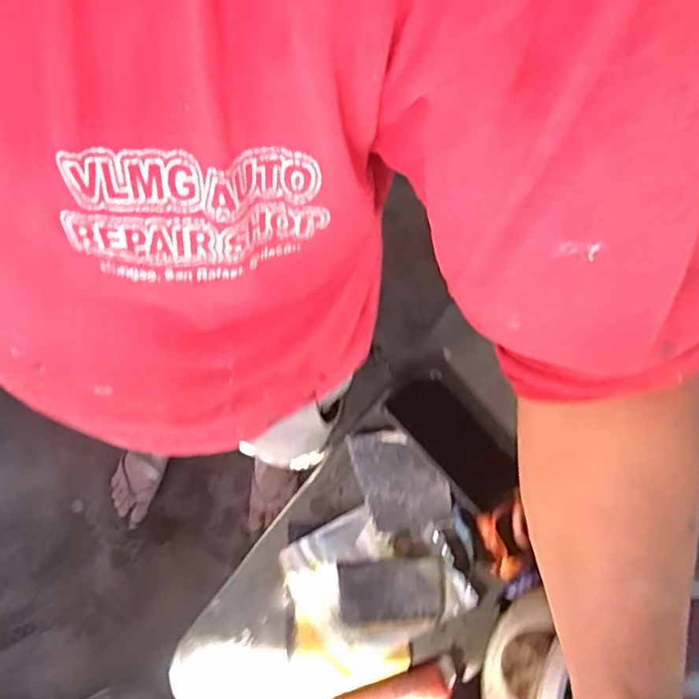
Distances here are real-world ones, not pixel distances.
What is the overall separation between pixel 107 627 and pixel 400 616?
0.916m

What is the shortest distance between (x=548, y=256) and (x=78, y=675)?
139.7cm

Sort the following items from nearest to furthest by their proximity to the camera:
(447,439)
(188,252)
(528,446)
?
(188,252), (528,446), (447,439)

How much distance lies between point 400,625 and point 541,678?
0.187 metres

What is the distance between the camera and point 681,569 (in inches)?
12.17

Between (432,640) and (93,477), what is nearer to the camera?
(432,640)

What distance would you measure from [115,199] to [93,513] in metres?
1.294

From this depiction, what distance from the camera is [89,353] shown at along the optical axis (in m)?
0.327

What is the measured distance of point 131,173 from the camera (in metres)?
0.216

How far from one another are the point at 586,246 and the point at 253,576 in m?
0.555

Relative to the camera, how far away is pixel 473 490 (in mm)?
708

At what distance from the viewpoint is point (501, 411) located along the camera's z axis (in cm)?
74.4

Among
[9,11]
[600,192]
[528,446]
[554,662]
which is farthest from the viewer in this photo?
[554,662]

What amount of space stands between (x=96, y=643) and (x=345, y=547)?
0.905m

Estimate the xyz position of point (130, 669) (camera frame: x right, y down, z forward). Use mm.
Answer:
(-468, 688, 1235)

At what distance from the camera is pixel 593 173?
0.209 m

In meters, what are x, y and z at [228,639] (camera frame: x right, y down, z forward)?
(-0.131, 0.315, 0.636)

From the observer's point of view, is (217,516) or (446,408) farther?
(217,516)

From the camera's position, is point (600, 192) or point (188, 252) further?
point (188, 252)

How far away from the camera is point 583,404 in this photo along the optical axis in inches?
12.32

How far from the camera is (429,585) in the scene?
675 mm

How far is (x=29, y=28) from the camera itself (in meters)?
0.172

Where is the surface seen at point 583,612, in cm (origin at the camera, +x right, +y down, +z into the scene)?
(11.8, 13.6, 31.9)
